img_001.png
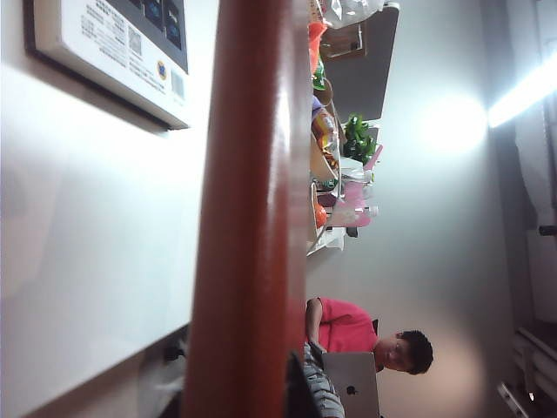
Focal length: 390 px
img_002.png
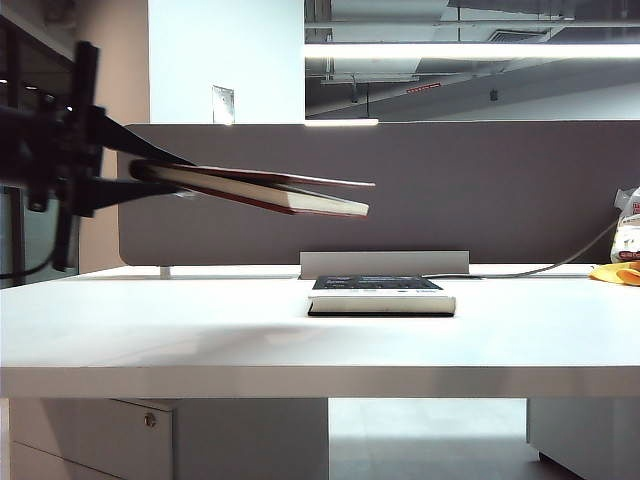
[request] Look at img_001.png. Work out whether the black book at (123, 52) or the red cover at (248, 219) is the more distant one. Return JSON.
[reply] {"result": "black book"}
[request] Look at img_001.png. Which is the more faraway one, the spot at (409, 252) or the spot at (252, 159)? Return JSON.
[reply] {"result": "spot at (409, 252)"}
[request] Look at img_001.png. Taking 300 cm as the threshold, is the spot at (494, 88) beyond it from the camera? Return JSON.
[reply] {"result": true}
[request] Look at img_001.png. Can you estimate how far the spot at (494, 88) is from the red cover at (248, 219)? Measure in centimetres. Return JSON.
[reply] {"result_cm": 544.4}
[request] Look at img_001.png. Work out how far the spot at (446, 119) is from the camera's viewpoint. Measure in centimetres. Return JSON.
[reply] {"result_cm": 468.4}
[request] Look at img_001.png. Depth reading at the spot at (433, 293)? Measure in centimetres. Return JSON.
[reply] {"result_cm": 476.1}
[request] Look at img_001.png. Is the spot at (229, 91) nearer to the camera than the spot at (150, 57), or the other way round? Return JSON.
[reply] {"result": "spot at (229, 91)"}
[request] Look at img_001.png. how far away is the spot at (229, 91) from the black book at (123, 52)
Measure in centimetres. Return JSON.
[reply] {"result_cm": 23.9}
